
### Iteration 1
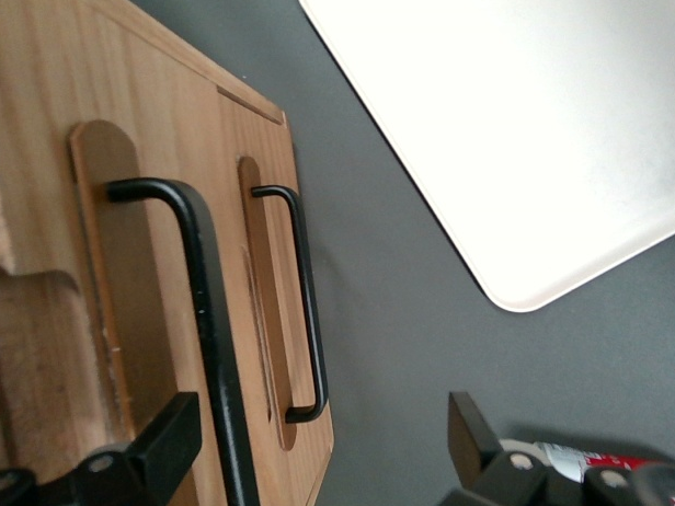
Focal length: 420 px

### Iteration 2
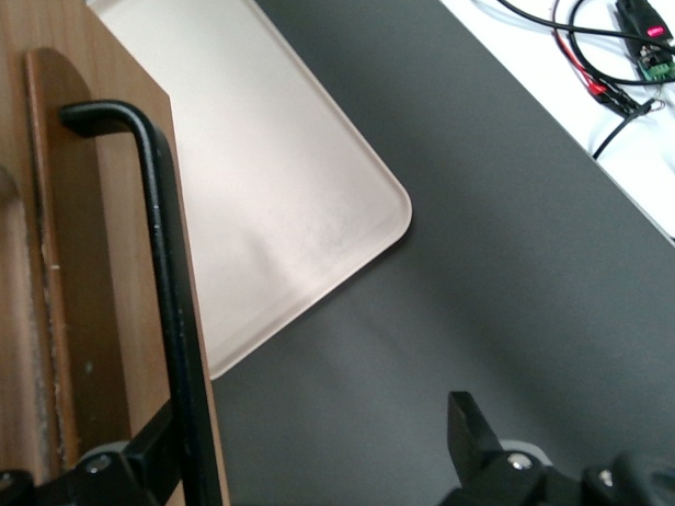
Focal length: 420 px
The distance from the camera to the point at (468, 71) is 41.1 centimetres.
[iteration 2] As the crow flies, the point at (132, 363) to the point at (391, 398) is 26.8 centimetres.
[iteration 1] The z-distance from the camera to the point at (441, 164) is 38.6 centimetres.
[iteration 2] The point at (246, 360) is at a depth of 39.1 centimetres.
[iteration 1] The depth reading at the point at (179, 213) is 13.8 centimetres.
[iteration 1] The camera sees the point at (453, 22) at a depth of 37.0 centimetres.
